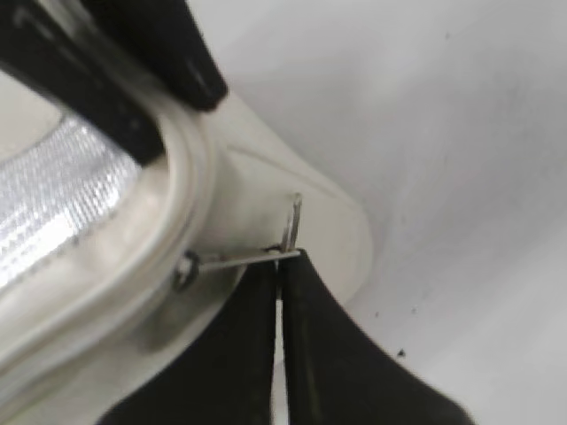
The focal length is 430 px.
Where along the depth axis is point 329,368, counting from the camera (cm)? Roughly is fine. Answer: 7 centimeters, roughly.
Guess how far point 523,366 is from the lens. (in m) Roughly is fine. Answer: Roughly 0.16 meters.
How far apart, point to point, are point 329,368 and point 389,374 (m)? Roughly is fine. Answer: roughly 0.01 meters
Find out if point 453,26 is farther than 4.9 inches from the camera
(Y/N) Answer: Y
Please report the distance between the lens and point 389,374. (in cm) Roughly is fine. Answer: It's roughly 7 centimeters from the lens.
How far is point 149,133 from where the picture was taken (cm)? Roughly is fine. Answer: It's about 7 centimeters away.
